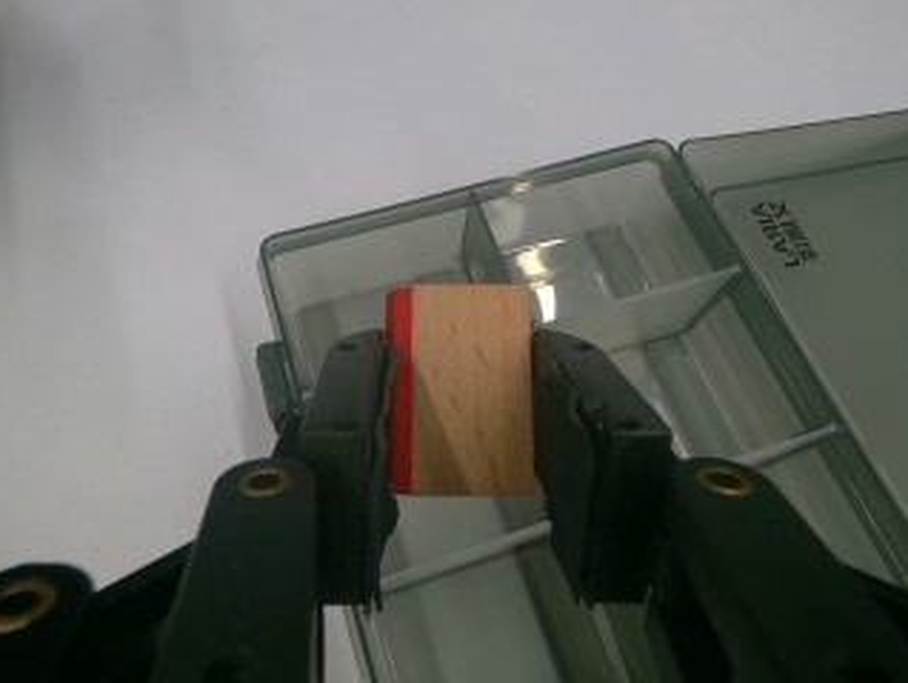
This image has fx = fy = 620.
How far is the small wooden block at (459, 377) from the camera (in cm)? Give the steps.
Actual size: about 3.1 cm
Opposite edges: (459, 284), (459, 495)
Size in pixels = 495 - 284 = 211 px
Distance from the camera = focal length * actual size / size in pixels = 620 * 3.1 / 211 = 9.1 cm
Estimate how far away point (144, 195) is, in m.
0.233
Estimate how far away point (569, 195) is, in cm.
19.8
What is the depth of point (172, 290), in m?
0.217
